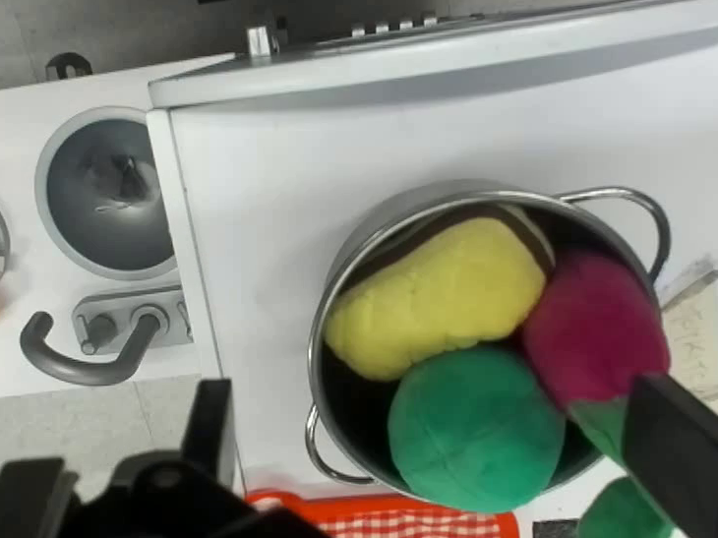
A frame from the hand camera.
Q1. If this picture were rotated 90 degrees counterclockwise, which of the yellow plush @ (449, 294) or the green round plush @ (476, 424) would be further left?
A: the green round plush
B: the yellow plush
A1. B

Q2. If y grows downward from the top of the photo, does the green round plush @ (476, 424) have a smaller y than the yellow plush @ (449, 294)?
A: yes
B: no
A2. B

